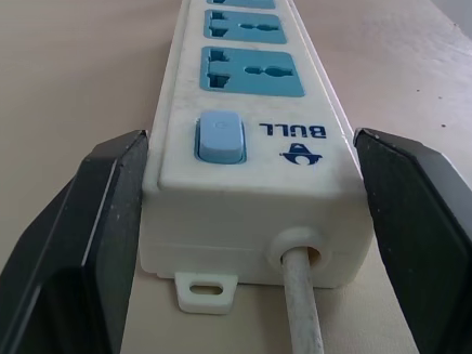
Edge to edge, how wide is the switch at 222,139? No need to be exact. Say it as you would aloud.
one centimetre
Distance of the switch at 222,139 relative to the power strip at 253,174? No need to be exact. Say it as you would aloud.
one centimetre
